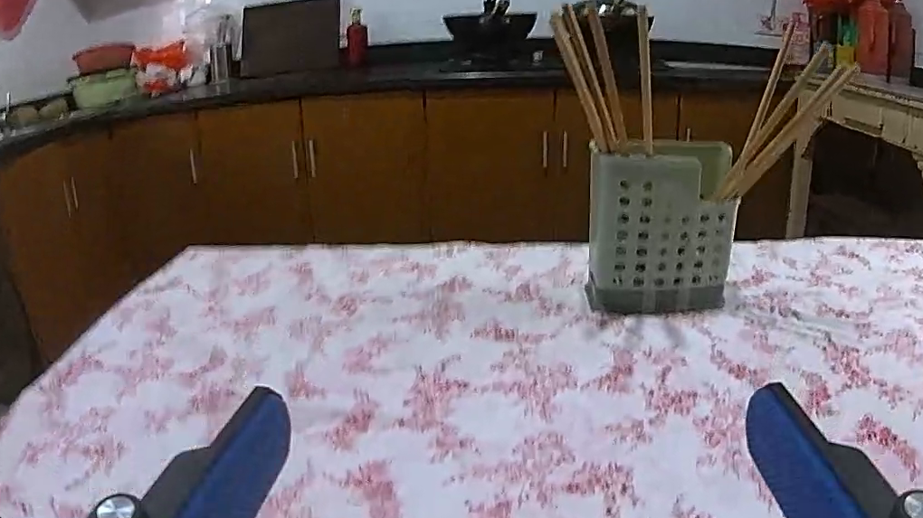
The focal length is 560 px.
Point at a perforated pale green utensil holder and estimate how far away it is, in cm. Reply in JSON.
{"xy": [660, 247], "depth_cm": 47.6}
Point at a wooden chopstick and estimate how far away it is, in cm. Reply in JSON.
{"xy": [801, 120], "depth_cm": 41.0}
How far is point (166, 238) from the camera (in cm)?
169.1
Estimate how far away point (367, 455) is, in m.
0.32
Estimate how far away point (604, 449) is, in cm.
32.8
